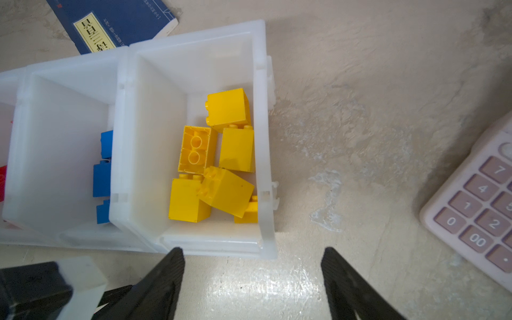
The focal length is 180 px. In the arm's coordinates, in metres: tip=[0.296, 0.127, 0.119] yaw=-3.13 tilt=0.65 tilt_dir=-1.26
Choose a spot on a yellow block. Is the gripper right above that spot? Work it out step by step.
Yellow block: pixel (224, 191)
Where the gripper would land: (263, 238)
Error right in the image: about -0.038 m
Error up in the image: about 0.031 m
Image right, in the arm's axes = (cos(yaw), sin(yaw)) = (cos(-3.13), sin(-3.13)) = (-1.000, -0.012)
Image up, in the arm's axes = (-sin(yaw), cos(yaw)) = (0.012, -1.000)
Move = error right * image right + error up * image up = -0.038 * (-1.000, -0.012) + 0.031 * (0.012, -1.000) = (0.038, -0.031) m
New position = tip + move = (0.296, 0.127) + (0.038, -0.031) = (0.334, 0.096) m
Length of the move = sqrt(0.038^2 + (-0.031)^2) = 0.049 m
Lined up (within 0.02 m)? 0.049 >= 0.02, so no
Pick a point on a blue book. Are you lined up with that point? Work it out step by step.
Blue book: pixel (104, 24)
Where the gripper would land: (263, 238)
Error right in the image: about -0.231 m
Error up in the image: about 0.249 m
Image right, in the arm's axes = (cos(yaw), sin(yaw)) = (cos(-3.13), sin(-3.13)) = (-1.000, -0.012)
Image up, in the arm's axes = (-sin(yaw), cos(yaw)) = (0.012, -1.000)
Move = error right * image right + error up * image up = -0.231 * (-1.000, -0.012) + 0.249 * (0.012, -1.000) = (0.234, -0.246) m
New position = tip + move = (0.296, 0.127) + (0.234, -0.246) = (0.530, -0.119) m
Length of the move = sqrt(0.234^2 + (-0.246)^2) = 0.340 m
Lined up (within 0.02 m)? 0.340 >= 0.02, so no
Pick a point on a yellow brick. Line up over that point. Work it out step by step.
Yellow brick: pixel (226, 104)
Where the gripper would land: (263, 238)
Error right in the image: about -0.040 m
Error up in the image: about 0.112 m
Image right, in the arm's axes = (cos(yaw), sin(yaw)) = (cos(-3.13), sin(-3.13)) = (-1.000, -0.012)
Image up, in the arm's axes = (-sin(yaw), cos(yaw)) = (0.012, -1.000)
Move = error right * image right + error up * image up = -0.040 * (-1.000, -0.012) + 0.112 * (0.012, -1.000) = (0.041, -0.112) m
New position = tip + move = (0.296, 0.127) + (0.041, -0.112) = (0.337, 0.015) m
Length of the move = sqrt(0.041^2 + (-0.112)^2) = 0.119 m
Lined up before moving (within 0.02 m)? 0.119 >= 0.02, so no
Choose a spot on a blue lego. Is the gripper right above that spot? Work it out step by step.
Blue lego: pixel (102, 209)
Where the gripper would land: (263, 238)
Error right in the image: about -0.186 m
Error up in the image: about 0.013 m
Image right, in the arm's axes = (cos(yaw), sin(yaw)) = (cos(-3.13), sin(-3.13)) = (-1.000, -0.012)
Image up, in the arm's axes = (-sin(yaw), cos(yaw)) = (0.012, -1.000)
Move = error right * image right + error up * image up = -0.186 * (-1.000, -0.012) + 0.013 * (0.012, -1.000) = (0.186, -0.011) m
New position = tip + move = (0.296, 0.127) + (0.186, -0.011) = (0.482, 0.116) m
Length of the move = sqrt(0.186^2 + (-0.011)^2) = 0.186 m
Lined up (within 0.02 m)? 0.186 >= 0.02, so no
